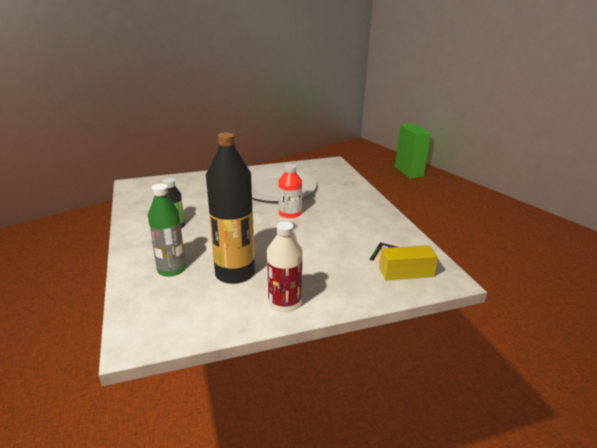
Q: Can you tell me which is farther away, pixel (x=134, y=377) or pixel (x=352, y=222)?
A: pixel (x=352, y=222)
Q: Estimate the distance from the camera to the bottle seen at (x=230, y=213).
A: 87.5 cm
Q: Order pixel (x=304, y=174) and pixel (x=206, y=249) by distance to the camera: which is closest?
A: pixel (x=206, y=249)
